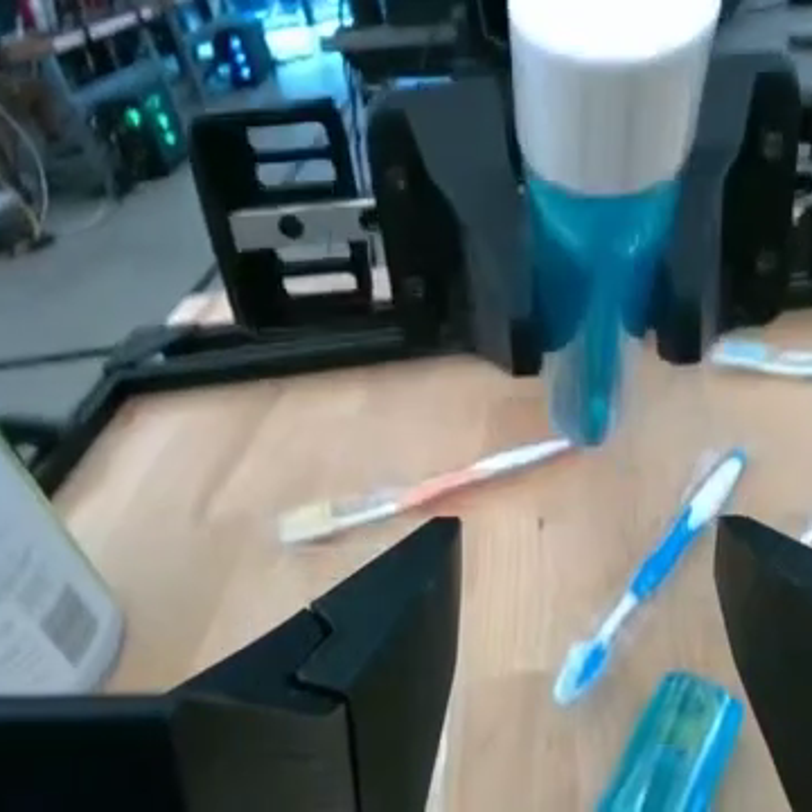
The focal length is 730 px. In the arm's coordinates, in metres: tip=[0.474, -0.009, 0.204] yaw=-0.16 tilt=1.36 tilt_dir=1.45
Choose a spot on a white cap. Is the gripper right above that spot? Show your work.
White cap: pixel (610, 55)
Where the gripper would land: (585, 540)
Gap right in the image ≈ 0.011 m
Gap up in the image ≈ -0.002 m
Image right, in the arm's axes = (cos(yaw), sin(yaw)) = (cos(-0.16), sin(-0.16)) = (0.987, -0.159)
Image up, in the arm's axes = (-sin(yaw), cos(yaw)) = (0.159, 0.987)
Move = gap right × image right + gap up × image up = 0.011 × (0.987, -0.159) + (-0.002) × (0.159, 0.987) = (0.011, -0.004) m
New position = tip + move = (0.474, -0.009) + (0.011, -0.004) = (0.485, -0.013) m
Distance to move = √(0.011² + (-0.004)²) = 0.012 m
Lined up (within 0.02 m)? 0.012 < 0.02, so yes
